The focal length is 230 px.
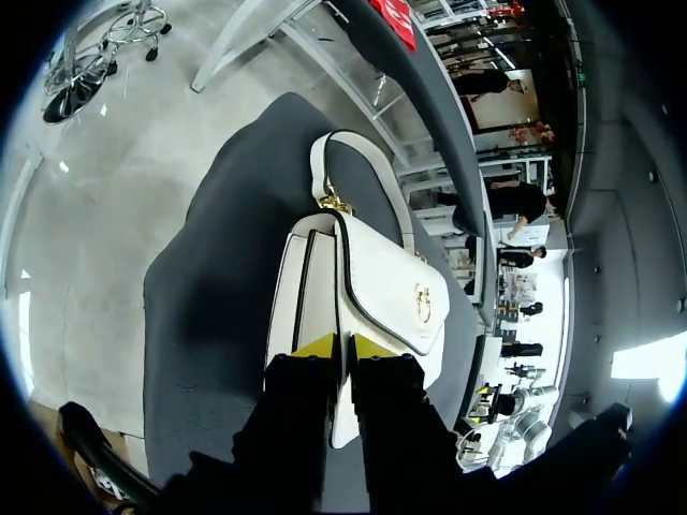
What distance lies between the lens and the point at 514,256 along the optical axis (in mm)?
3117

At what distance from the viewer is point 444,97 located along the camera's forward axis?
74.8cm

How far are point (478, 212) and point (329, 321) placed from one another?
3.971ft

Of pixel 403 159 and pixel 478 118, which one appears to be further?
pixel 478 118

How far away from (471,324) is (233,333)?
906mm

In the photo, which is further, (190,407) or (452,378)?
(452,378)

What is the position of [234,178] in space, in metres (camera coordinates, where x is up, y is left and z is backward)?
(0.049, 0.070, -0.128)

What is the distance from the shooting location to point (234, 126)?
2.829 ft

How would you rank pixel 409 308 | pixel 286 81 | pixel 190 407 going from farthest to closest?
pixel 286 81 → pixel 409 308 → pixel 190 407

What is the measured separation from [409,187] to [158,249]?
2050 mm

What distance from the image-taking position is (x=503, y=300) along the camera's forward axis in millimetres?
4620

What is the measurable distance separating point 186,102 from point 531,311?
20.025 feet

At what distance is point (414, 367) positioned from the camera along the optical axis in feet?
0.27

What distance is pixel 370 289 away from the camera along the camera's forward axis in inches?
4.75

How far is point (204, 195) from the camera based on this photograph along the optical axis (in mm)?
120

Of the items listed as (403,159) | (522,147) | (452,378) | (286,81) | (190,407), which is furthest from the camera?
(522,147)

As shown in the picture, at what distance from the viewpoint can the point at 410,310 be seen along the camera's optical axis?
15.4 centimetres

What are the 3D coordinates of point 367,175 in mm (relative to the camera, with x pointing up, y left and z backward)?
(88, -27, -240)

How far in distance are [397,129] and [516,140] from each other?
198.9cm

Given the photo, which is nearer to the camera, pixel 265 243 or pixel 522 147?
pixel 265 243

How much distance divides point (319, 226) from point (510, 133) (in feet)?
11.71

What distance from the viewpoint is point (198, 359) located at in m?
0.10

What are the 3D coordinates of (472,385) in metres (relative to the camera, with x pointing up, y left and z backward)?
(-1.025, -1.018, -1.356)
